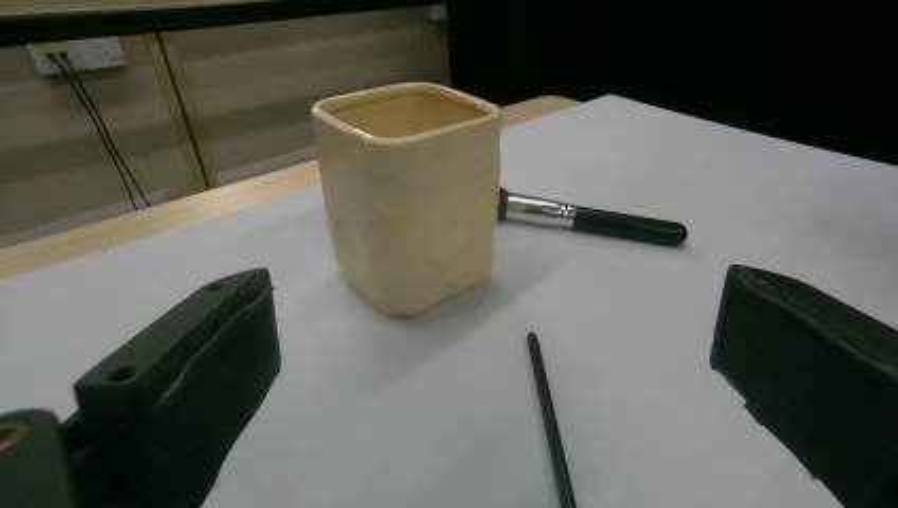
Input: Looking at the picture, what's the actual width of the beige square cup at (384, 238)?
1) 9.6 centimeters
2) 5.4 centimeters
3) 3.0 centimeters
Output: 1)
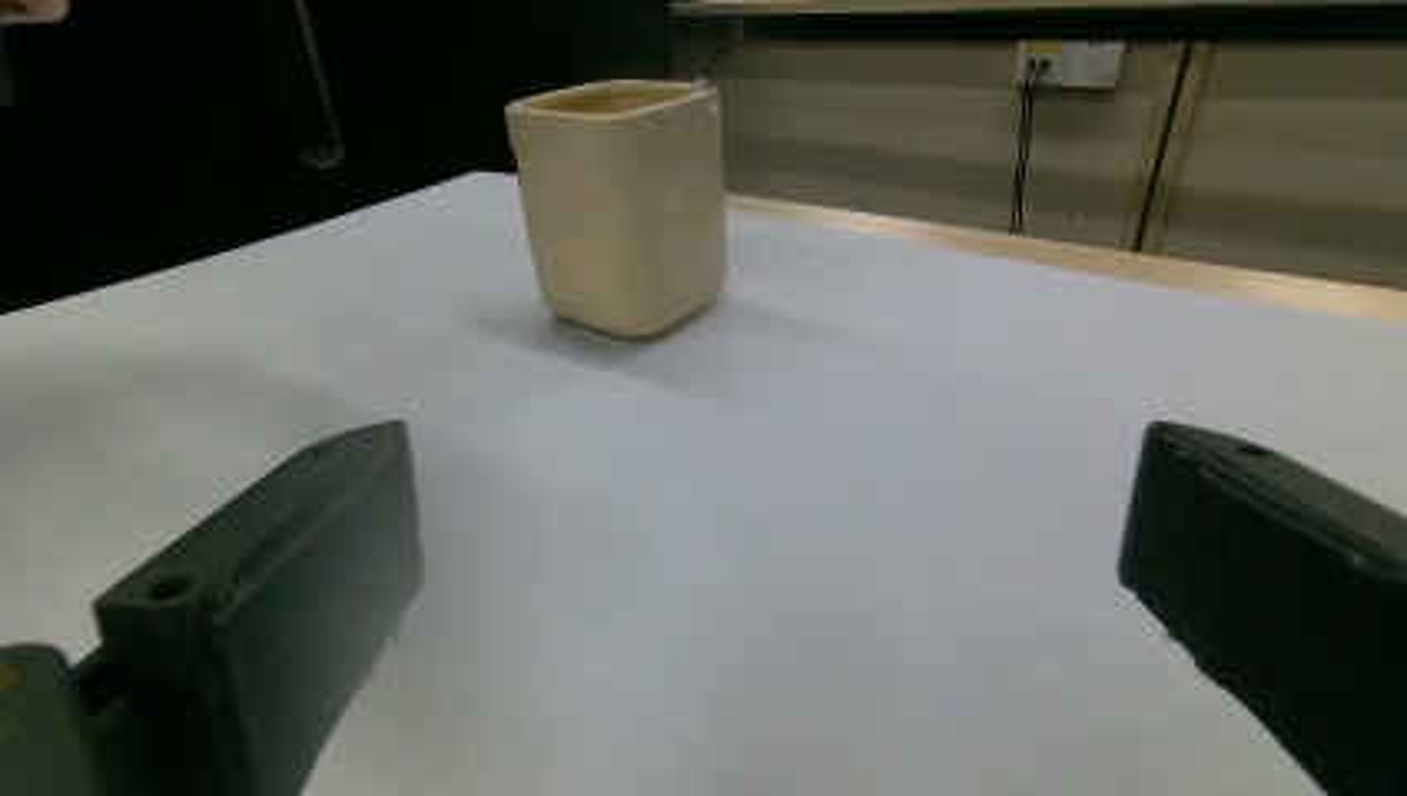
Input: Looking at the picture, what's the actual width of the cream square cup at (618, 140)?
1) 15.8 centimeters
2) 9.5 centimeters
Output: 2)
